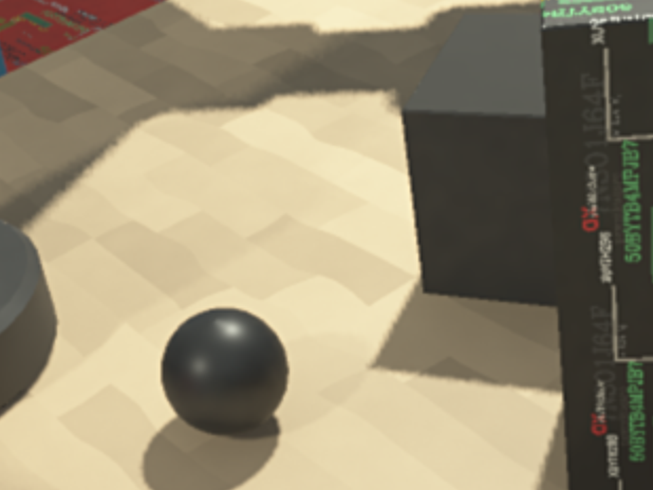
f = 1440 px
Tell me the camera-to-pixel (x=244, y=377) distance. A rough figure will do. 456 mm.
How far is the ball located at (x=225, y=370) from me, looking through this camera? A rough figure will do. 455 mm.
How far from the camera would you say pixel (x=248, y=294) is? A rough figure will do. 549 mm.
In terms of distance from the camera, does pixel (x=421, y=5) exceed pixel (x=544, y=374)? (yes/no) Yes.
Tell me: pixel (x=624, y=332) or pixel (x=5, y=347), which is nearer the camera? Pixel (x=624, y=332).
